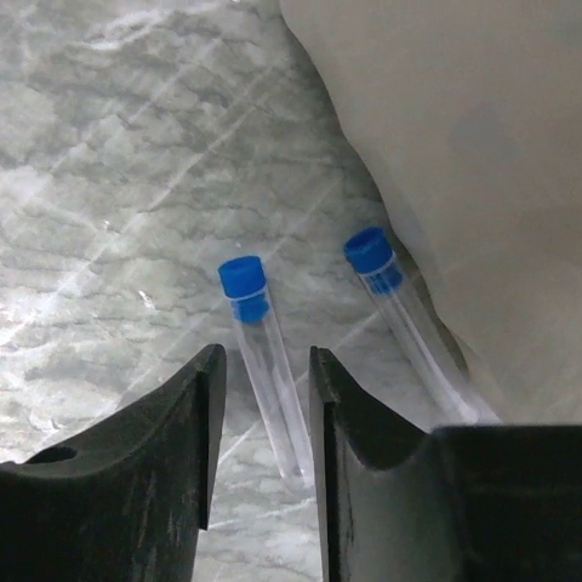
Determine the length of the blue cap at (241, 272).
2.0 cm
